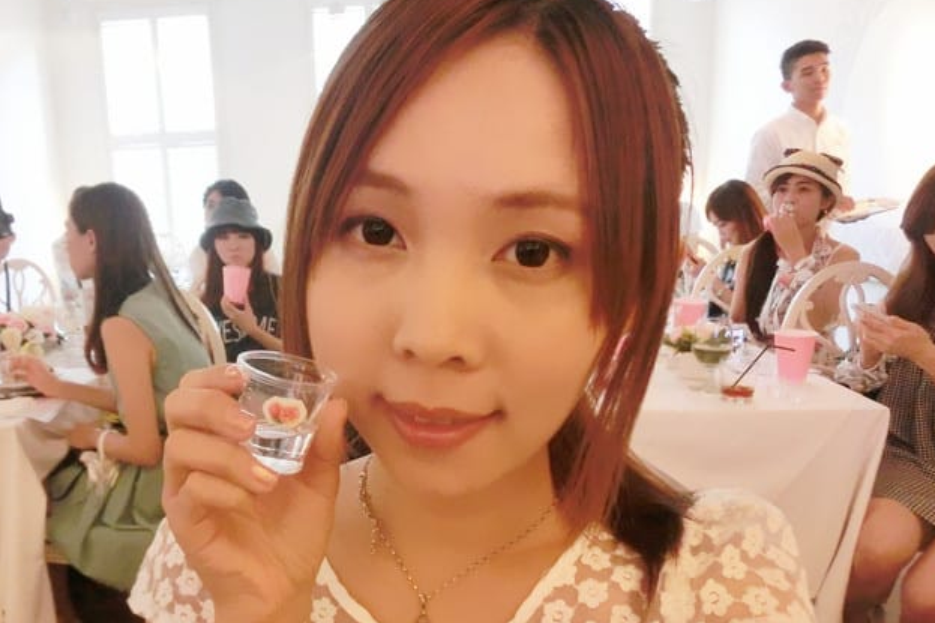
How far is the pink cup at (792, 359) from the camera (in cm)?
173.5
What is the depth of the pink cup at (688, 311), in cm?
242.5
